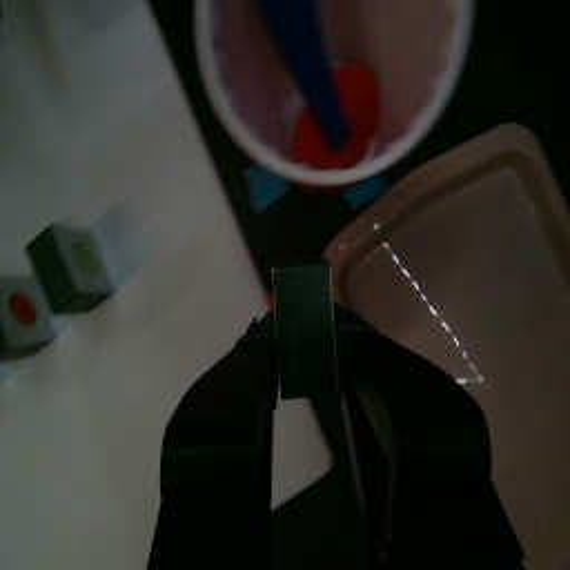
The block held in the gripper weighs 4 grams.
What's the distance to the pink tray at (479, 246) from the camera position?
~215 mm
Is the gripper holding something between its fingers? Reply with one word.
Yes
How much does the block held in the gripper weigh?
The block held in the gripper weighs 4 grams.
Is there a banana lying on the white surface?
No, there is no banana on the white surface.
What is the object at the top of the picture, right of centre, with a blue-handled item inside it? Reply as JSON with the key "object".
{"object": "round container"}
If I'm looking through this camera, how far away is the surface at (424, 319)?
~218 mm
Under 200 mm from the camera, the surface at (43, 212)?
no
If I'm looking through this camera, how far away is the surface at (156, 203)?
~237 mm
